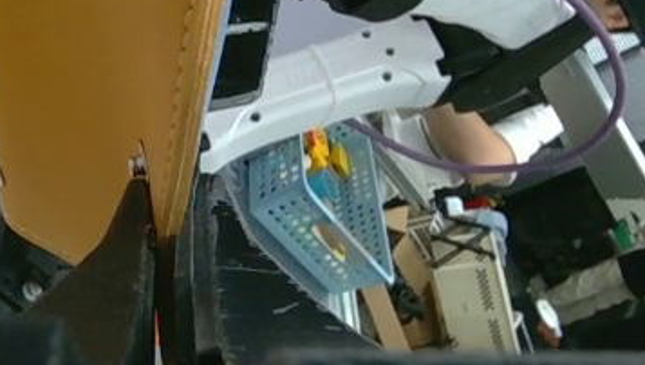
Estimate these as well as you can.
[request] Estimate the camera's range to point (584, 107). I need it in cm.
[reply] 109.7 centimeters.
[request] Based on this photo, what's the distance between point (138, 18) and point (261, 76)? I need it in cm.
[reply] 12.2 centimeters.
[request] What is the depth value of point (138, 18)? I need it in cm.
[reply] 11.6 centimeters.
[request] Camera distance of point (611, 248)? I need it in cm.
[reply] 449.9 centimeters.
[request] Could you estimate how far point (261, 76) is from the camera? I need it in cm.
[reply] 23.7 centimeters.
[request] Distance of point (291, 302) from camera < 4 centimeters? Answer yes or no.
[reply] No.
